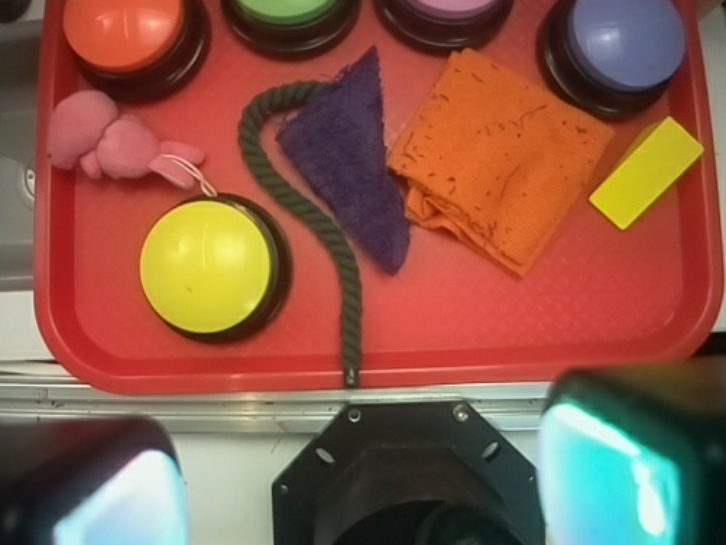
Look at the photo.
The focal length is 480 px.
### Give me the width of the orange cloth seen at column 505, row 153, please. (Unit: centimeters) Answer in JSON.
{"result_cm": 10.5}

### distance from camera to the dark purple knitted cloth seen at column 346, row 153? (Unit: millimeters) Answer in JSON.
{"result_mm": 274}

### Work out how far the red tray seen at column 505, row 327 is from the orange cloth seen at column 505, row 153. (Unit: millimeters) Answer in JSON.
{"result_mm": 102}

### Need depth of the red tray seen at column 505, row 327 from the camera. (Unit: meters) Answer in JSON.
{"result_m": 0.285}

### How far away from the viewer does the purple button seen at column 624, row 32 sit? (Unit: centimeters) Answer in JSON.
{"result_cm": 25.8}

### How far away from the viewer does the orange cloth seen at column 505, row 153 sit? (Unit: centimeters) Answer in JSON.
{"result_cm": 27.1}

